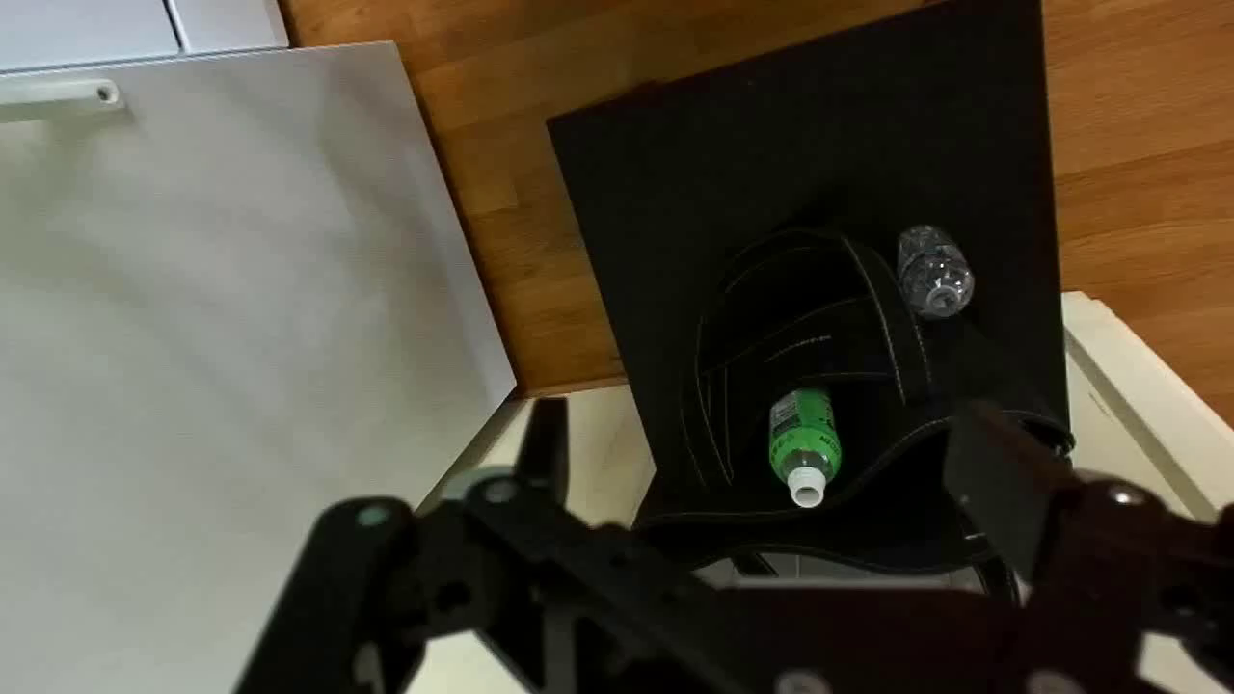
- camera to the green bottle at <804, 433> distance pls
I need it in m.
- 0.647 m, roughly.
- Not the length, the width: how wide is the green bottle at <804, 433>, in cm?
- 6.6 cm wide.
